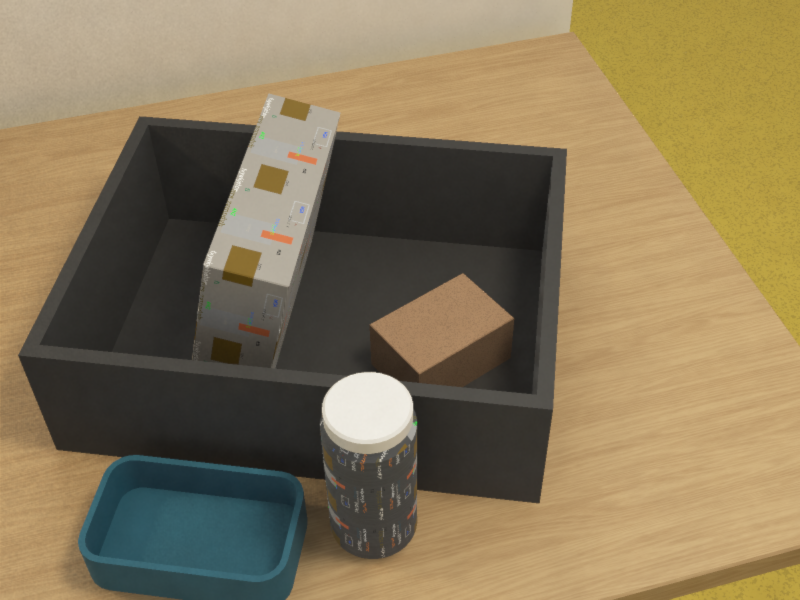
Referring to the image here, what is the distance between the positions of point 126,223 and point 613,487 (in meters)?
0.485

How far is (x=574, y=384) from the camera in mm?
939

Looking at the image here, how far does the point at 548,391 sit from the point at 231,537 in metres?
0.270

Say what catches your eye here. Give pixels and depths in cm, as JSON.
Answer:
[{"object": "jar", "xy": [370, 464], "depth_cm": 72.8}, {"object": "tray", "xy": [194, 530], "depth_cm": 83.9}]

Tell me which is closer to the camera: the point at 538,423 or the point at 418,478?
the point at 538,423

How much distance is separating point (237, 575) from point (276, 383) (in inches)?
5.48

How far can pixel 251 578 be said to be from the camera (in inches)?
30.25

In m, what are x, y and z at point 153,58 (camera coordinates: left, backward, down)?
(0.281, -1.234, -0.276)

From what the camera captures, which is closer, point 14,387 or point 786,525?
point 786,525

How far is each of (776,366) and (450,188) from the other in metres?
0.333

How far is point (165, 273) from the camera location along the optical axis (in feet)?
3.403

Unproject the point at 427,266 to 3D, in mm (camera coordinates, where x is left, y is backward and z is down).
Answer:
(-26, -1039, -32)

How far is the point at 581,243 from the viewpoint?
106.3cm

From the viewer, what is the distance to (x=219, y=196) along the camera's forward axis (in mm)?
1060

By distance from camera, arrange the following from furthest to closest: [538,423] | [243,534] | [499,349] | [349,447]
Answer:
[499,349], [243,534], [538,423], [349,447]

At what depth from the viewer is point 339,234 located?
3.518ft

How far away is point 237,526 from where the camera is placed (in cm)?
84.1

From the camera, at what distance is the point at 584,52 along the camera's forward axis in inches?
50.92
